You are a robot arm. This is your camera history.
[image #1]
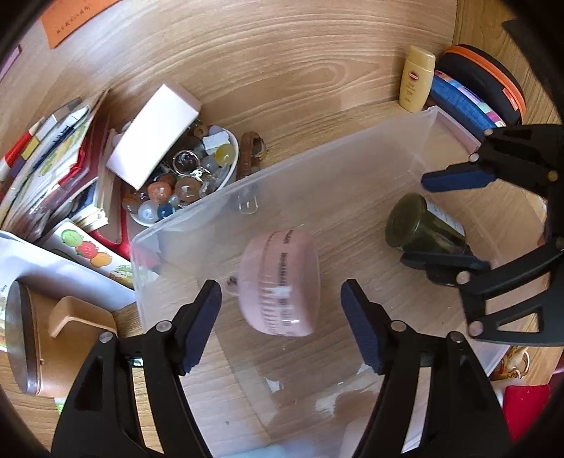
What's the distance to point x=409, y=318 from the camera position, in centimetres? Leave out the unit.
13.3
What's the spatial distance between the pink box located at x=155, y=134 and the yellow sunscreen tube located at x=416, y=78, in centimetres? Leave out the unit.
30.8
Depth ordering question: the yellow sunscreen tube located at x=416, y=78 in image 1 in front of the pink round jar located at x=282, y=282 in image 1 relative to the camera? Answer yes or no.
No.
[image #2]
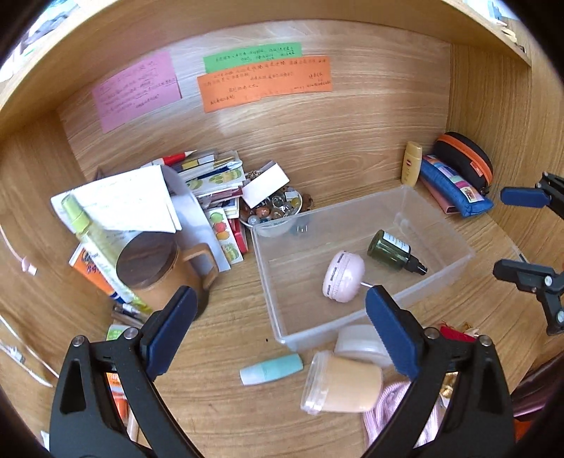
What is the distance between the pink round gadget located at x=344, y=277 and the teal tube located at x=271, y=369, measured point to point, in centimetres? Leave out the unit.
13.2
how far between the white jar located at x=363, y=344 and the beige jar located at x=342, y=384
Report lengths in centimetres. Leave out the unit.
4.3
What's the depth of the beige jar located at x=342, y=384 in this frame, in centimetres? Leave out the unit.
14.4
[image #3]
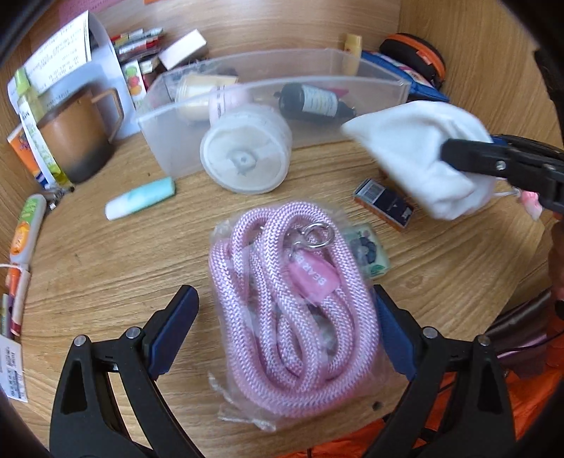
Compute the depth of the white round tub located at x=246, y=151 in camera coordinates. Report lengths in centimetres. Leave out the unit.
13.8
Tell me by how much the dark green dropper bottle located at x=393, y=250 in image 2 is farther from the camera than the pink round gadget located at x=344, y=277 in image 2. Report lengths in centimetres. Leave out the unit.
3.4
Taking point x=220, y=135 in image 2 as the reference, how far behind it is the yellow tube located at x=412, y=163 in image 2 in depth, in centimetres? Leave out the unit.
6.5
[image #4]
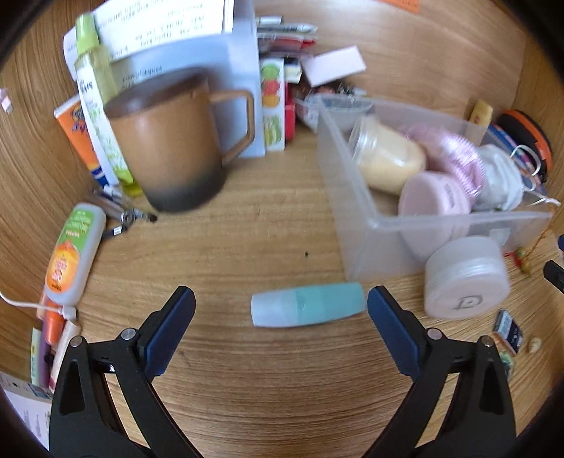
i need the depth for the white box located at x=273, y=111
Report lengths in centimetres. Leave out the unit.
20.1
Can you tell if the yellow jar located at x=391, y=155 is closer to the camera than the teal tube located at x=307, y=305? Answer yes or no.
No.
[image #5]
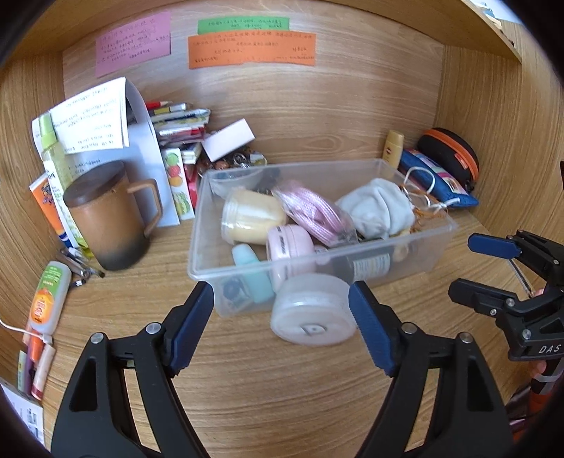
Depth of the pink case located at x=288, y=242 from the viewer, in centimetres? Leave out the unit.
17.5
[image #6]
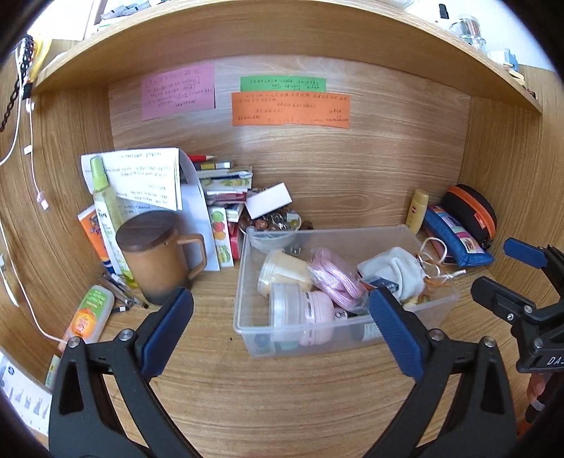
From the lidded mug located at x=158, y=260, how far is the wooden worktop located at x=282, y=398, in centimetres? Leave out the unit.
21.4
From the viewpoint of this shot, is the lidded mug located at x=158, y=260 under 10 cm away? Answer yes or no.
No.
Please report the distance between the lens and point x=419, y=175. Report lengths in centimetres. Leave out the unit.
40.2
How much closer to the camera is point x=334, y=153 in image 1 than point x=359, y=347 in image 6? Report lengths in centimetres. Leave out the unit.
10.1
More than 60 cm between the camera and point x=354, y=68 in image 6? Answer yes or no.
No.
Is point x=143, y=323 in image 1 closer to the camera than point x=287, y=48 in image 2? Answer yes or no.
Yes.
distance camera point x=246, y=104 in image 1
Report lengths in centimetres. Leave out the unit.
19.7
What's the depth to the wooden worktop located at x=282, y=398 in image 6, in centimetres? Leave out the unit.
17.4
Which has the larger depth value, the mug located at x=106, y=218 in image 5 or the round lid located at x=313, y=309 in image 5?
mug
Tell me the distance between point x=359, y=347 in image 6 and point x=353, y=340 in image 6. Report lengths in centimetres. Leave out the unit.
2.9
